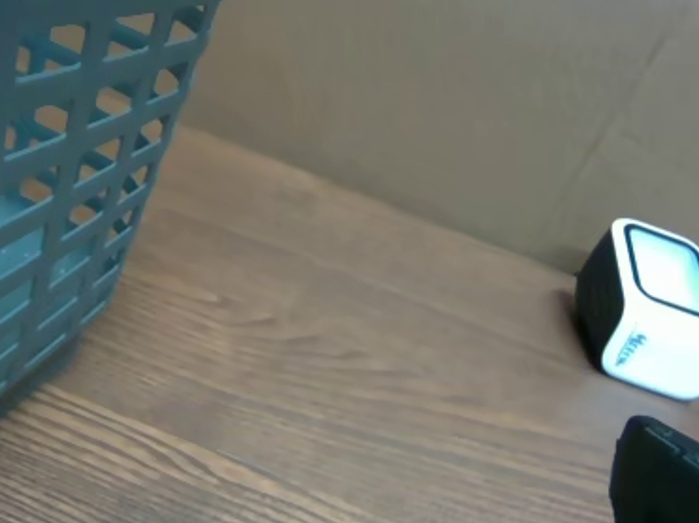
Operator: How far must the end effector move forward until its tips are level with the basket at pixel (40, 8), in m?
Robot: Still 0.083 meters.
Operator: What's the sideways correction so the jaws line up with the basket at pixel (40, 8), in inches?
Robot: Roughly 2.2 inches left.
